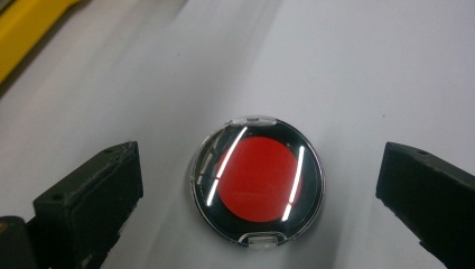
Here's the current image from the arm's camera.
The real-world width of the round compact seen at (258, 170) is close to 6.2cm.
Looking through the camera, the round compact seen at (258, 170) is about 11.7cm away.
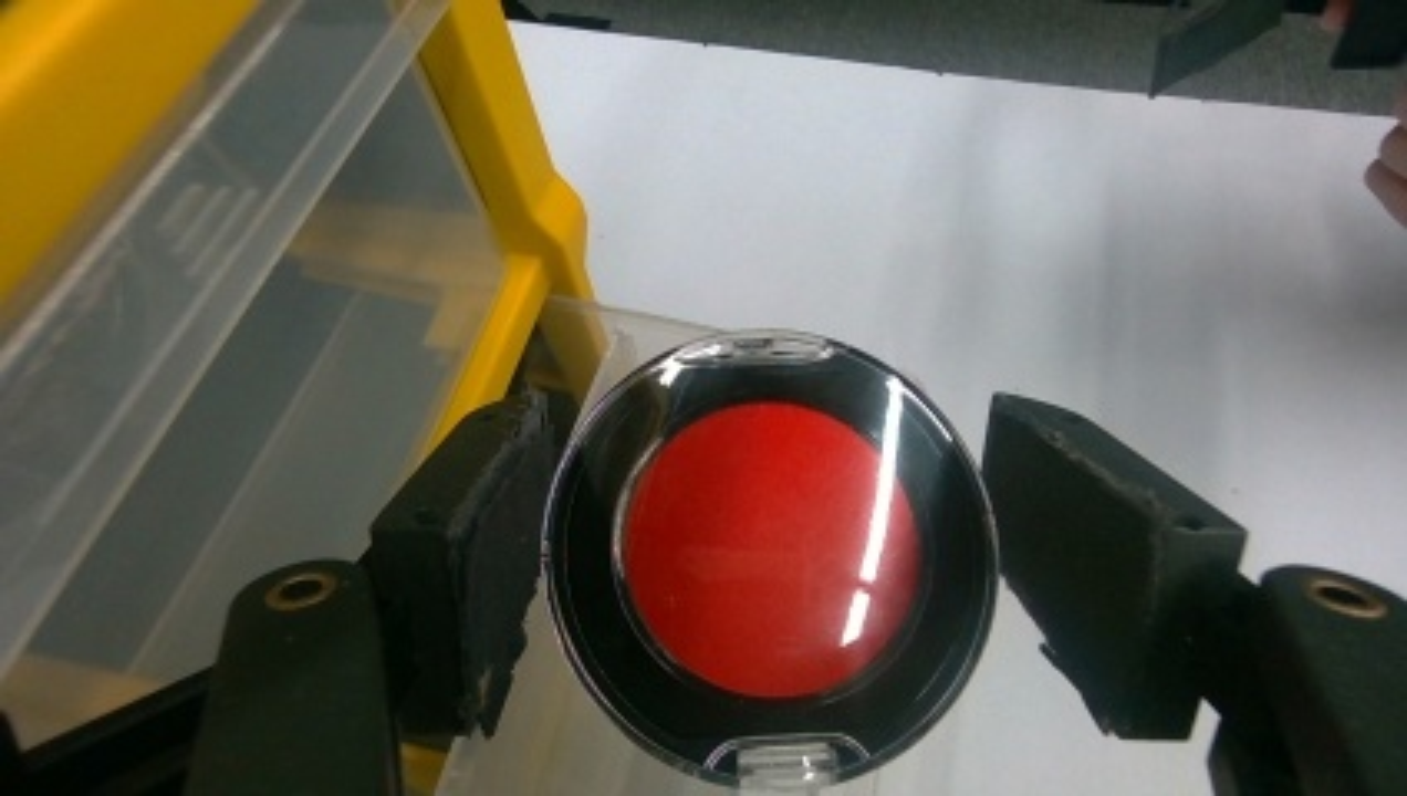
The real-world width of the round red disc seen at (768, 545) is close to 3.3cm.
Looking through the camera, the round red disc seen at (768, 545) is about 8.1cm away.
